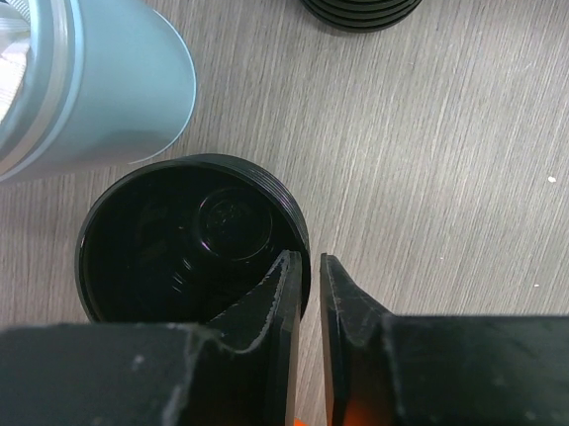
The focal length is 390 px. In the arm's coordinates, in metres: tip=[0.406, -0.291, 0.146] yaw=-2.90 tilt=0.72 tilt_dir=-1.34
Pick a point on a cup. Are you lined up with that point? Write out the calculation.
Cup: at (183, 240)
Going straight down, the gripper lands at: (309, 210)
Offset right in the image ≈ -0.068 m
Offset up in the image ≈ -0.007 m
Image right, in the arm's axes = (cos(yaw), sin(yaw)) = (cos(-2.90), sin(-2.90)) = (-0.971, -0.239)
Image up, in the arm's axes = (-sin(yaw), cos(yaw)) = (0.239, -0.971)
Move = offset right * image right + offset up * image up = -0.068 * (-0.971, -0.239) + (-0.007) * (0.239, -0.971) = (0.064, 0.023) m
Target = tip + move = (0.406, -0.291) + (0.064, 0.023) = (0.470, -0.268) m
Distance to move = sqrt(0.064^2 + 0.023^2) = 0.068 m
Lined up (within 0.02 m)? 0.068 >= 0.02, so no
